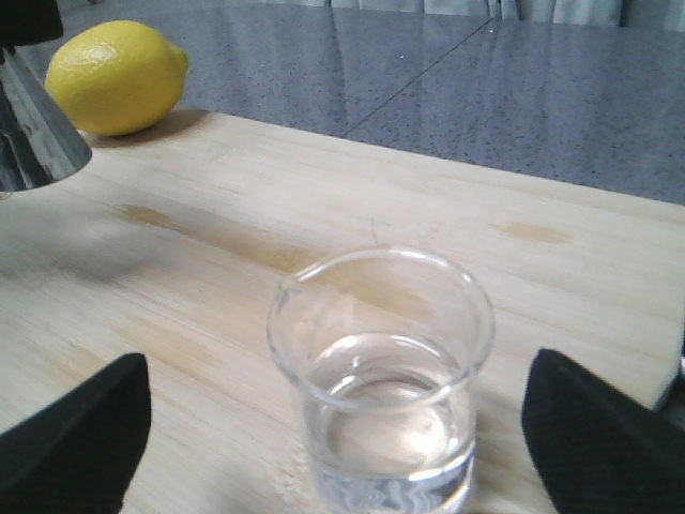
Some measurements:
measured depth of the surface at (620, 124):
33.9 centimetres.
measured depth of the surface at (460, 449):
15.1 centimetres.
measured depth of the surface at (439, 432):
15.6 centimetres.
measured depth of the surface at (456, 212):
24.7 centimetres.
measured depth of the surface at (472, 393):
16.6 centimetres.
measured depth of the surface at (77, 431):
8.7 centimetres.
